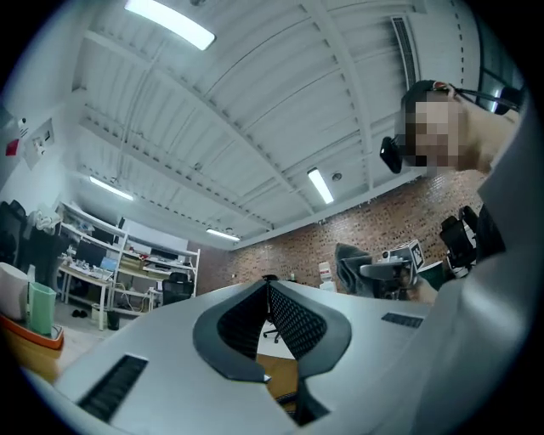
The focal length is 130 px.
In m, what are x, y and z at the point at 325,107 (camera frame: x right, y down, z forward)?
(0.760, -1.533, 1.393)

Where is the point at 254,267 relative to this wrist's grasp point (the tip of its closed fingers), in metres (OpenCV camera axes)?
(-0.575, 1.630, 3.978)

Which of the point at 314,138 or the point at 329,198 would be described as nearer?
the point at 314,138

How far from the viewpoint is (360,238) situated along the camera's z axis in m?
2.702

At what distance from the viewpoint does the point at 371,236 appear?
259.0 centimetres

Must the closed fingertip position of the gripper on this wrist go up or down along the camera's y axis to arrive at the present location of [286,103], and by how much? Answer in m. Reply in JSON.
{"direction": "up", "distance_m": 1.545}

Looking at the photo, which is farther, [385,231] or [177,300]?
[385,231]

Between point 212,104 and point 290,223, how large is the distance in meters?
3.463

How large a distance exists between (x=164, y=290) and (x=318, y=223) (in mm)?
3598

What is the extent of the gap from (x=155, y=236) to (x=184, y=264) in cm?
157.0

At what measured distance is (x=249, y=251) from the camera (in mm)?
4474

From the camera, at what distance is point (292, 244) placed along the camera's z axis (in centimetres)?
365.5

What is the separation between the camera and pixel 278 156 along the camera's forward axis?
2.116m

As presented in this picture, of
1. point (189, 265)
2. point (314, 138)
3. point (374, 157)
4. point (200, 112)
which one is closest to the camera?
point (200, 112)

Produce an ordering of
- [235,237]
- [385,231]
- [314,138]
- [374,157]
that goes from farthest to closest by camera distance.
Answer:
[235,237], [385,231], [374,157], [314,138]

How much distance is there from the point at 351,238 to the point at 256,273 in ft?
9.837

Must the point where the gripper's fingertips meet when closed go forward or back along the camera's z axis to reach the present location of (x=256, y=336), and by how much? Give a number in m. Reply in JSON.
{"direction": "back", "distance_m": 0.033}

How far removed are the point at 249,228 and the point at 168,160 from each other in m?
3.008

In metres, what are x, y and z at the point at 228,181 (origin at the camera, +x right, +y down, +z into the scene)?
(-0.880, -0.720, 2.481)

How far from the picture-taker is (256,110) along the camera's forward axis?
1.409 meters

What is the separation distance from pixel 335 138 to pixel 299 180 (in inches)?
42.61

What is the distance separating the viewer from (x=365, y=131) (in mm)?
1586

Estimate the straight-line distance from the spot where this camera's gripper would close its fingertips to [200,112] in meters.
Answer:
2.094

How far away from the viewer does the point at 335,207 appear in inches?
129.99

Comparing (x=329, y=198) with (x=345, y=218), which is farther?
(x=345, y=218)

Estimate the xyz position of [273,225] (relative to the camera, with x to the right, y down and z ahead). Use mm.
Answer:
(56, 299, 4336)

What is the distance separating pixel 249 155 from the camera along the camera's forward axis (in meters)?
2.027
